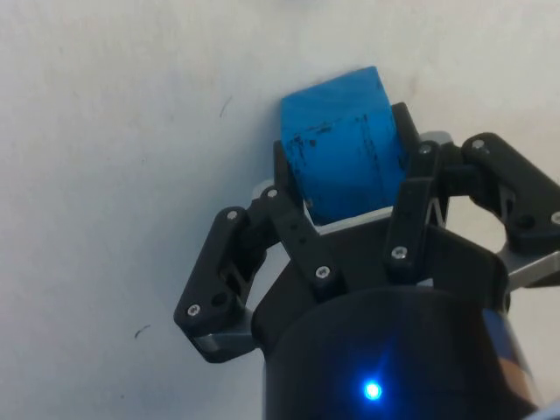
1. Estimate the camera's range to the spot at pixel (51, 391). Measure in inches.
16 inches.
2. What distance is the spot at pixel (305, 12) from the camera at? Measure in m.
0.26 metres.
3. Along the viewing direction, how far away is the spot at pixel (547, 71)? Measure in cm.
28 centimetres.
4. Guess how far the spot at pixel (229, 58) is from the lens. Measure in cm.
27 centimetres.
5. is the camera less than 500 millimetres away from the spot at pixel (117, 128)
Yes.
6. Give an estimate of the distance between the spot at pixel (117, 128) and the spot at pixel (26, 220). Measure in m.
0.09 metres.
